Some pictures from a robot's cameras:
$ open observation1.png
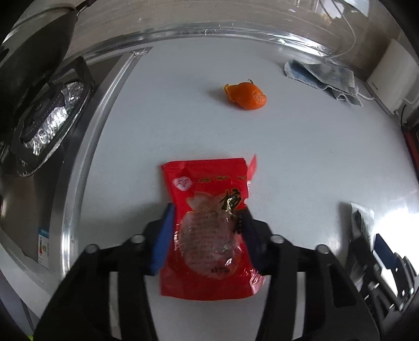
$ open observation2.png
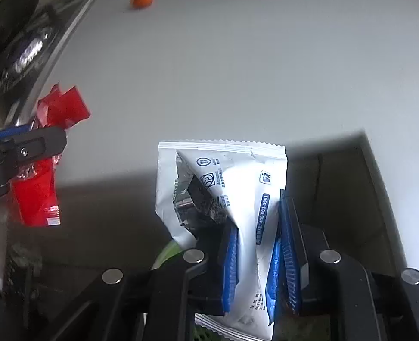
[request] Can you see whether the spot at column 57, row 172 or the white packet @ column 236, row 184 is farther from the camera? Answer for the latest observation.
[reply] spot at column 57, row 172
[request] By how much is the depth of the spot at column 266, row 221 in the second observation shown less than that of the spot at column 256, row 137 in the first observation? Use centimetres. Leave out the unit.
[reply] 4.7
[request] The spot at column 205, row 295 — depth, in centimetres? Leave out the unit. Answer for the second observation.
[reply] 7.1
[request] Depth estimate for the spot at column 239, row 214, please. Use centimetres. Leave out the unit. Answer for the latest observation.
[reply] 10.9
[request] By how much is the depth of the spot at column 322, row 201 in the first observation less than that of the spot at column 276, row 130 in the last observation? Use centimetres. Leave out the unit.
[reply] 7.5
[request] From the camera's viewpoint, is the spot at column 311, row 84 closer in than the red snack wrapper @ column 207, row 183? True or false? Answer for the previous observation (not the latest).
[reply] False.
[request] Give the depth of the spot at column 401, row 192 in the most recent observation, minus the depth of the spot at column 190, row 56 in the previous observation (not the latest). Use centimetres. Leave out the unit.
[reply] -8.1
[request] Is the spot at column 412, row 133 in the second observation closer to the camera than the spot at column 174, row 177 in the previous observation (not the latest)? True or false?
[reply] False.
